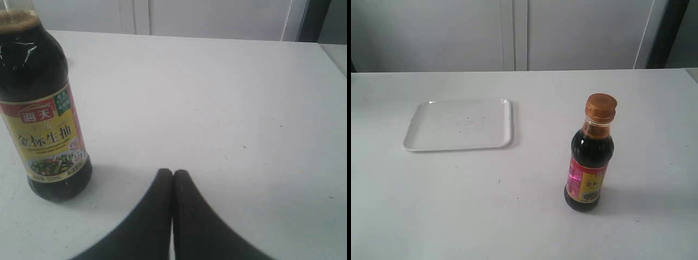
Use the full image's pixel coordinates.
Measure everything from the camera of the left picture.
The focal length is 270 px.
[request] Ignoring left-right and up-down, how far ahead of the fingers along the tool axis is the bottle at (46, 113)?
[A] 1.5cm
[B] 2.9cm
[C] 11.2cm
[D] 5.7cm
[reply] [C]
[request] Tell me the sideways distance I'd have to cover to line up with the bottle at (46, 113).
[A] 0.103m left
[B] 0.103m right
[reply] [A]
